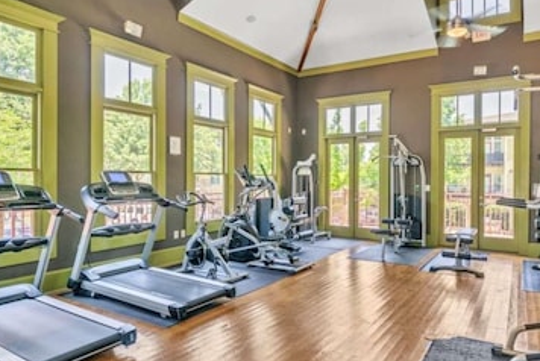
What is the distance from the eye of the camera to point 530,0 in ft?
16.2

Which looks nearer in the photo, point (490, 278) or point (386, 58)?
point (490, 278)

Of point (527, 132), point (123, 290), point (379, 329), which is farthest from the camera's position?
point (527, 132)

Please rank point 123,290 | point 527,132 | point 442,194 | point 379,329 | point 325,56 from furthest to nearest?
point 325,56
point 442,194
point 527,132
point 123,290
point 379,329

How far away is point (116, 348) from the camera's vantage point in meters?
3.28

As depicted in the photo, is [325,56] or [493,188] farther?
[325,56]

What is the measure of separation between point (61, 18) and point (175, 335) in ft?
12.6

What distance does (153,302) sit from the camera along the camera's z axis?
3.89 metres

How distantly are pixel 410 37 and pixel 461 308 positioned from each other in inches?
203

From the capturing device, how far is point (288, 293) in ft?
14.1

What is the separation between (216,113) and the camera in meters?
6.81

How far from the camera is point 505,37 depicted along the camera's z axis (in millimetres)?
5605

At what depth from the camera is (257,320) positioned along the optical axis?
3.58m

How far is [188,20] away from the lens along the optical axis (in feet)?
20.2

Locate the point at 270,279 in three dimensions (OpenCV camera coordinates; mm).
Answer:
(87, 1272, 4892)

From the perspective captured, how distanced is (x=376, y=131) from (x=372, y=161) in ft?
2.10

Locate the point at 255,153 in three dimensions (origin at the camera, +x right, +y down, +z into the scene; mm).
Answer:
(-174, -544, 7564)

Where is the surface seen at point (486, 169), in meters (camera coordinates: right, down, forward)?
(3.90, -0.20, 5.92)

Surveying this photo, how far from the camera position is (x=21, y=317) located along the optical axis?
362 centimetres

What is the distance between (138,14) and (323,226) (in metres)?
5.21

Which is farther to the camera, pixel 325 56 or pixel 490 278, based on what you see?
pixel 325 56

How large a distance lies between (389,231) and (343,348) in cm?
308

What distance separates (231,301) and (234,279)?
595 millimetres
